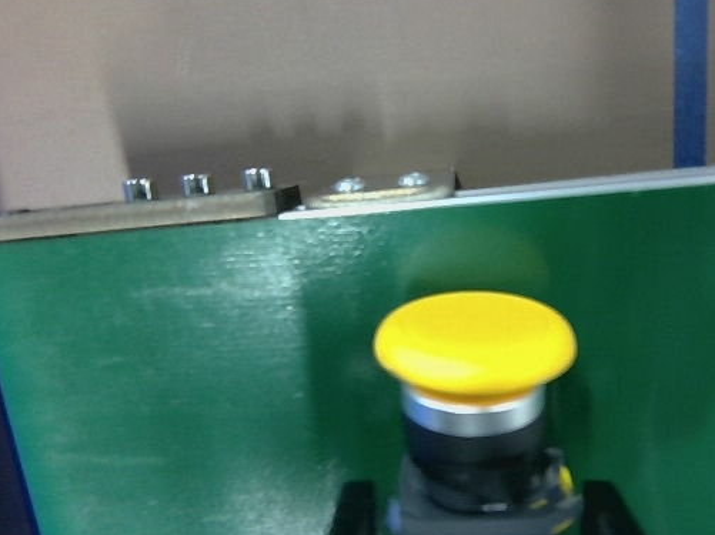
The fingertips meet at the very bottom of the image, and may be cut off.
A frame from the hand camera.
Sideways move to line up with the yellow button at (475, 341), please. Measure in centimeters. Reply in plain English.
0.4 cm left, approximately.
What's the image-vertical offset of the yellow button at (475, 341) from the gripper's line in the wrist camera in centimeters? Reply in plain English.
That's 4.9 cm up, gripper frame.
